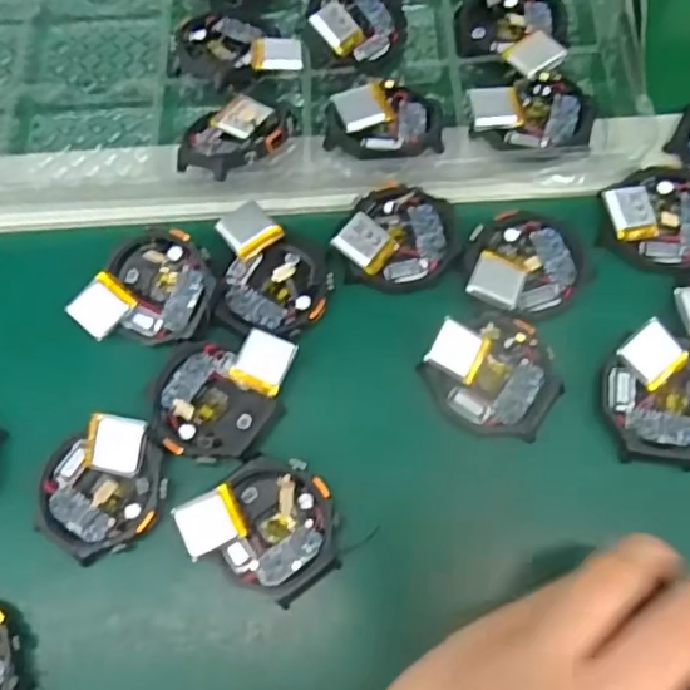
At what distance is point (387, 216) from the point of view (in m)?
0.319

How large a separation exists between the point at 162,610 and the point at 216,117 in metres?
0.213

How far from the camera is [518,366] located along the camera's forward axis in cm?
29.5

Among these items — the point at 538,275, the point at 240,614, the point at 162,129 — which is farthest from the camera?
the point at 162,129

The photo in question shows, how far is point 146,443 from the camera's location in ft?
0.933

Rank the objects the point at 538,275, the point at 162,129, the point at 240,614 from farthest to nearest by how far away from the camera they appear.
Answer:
1. the point at 162,129
2. the point at 538,275
3. the point at 240,614

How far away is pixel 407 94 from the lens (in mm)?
335

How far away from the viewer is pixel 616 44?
33.1 centimetres

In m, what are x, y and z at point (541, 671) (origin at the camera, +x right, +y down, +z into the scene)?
(0.056, 0.092, 0.203)

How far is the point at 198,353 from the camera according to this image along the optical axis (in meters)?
0.300

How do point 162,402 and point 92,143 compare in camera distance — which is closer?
point 162,402

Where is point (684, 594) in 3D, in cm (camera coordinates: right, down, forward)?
(9.8, 7.2, 20.7)

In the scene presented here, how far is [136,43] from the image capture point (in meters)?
0.370

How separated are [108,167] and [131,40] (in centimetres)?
8.0

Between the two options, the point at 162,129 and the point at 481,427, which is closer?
the point at 481,427

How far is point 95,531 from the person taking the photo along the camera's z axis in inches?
11.00

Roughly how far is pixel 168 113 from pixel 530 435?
0.225 metres

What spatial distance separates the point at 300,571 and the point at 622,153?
0.225 metres

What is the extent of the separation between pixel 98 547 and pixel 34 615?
0.039 meters

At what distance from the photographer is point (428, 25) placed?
365 mm

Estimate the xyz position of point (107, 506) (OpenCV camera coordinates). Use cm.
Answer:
(-9.3, 6.3, 28.2)

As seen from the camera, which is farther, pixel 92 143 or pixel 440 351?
pixel 92 143
